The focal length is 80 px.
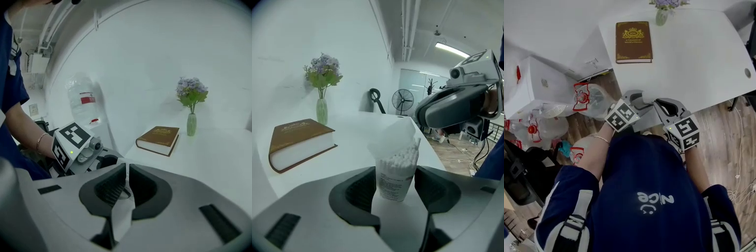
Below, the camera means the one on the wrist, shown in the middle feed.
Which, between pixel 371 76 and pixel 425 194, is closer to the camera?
pixel 425 194

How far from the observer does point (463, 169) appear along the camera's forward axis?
0.87 metres

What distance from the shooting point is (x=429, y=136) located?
2.43 metres

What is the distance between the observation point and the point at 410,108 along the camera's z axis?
3006mm

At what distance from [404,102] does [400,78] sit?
1.04 meters

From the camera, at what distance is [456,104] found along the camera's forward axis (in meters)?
0.05

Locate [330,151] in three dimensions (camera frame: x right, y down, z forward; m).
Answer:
(-0.125, 0.065, 0.195)

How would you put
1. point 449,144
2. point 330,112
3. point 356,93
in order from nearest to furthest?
point 330,112, point 356,93, point 449,144

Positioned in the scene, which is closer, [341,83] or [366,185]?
[366,185]

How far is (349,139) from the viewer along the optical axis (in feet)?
0.87

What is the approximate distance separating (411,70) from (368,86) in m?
2.80

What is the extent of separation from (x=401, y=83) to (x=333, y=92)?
3.08 m

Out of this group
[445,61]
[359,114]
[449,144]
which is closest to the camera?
[359,114]

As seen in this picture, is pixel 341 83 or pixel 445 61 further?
pixel 445 61

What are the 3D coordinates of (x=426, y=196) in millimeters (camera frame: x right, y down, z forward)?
(45, 72, 54)

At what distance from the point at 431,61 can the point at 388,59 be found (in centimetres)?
224.0

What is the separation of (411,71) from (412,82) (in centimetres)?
49.2

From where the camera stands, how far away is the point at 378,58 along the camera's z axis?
3.931 ft

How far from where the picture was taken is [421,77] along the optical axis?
2671 millimetres

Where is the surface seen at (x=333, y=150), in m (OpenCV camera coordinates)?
(-0.120, 0.063, 0.201)

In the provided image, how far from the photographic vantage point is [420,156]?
0.17 metres

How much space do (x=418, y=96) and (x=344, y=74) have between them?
308.5cm

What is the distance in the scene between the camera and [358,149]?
0.710 feet
